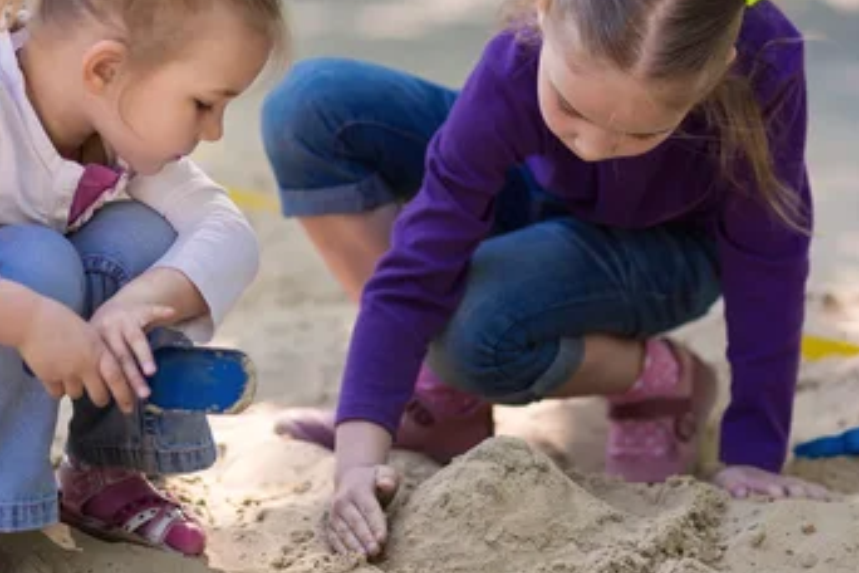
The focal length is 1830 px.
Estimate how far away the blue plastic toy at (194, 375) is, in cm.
212.7
